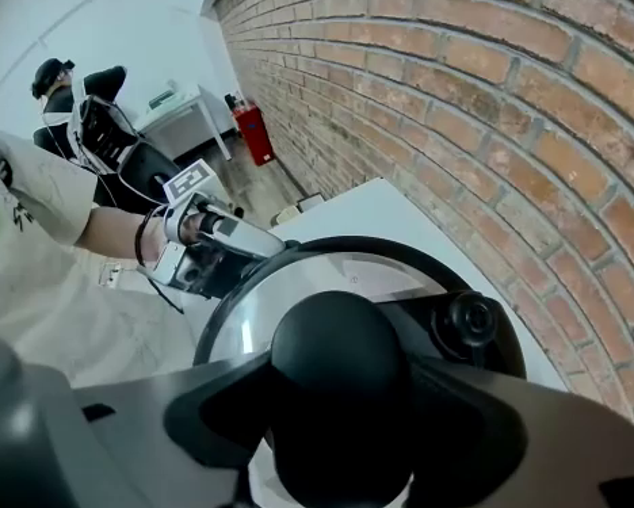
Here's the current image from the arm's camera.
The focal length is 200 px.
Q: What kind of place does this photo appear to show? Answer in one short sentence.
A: It shows an indoor room with work tables and an exposed masonry wall.
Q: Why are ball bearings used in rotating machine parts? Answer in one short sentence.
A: They reduce friction between moving parts while supporting a load.
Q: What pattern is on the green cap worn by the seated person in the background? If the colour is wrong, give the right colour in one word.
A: Black
Q: What's the depth of pixel [424, 187] in this frame?
A: I'd estimate 39.4 centimeters.
Q: depth from camera for the round black knob near [339, 356]
A: Roughly 8.8 centimeters from the viewpoint.
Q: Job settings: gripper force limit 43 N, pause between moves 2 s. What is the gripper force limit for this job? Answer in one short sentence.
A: The gripper force limit is 43 N.
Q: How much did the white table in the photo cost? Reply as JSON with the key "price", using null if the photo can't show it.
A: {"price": null}
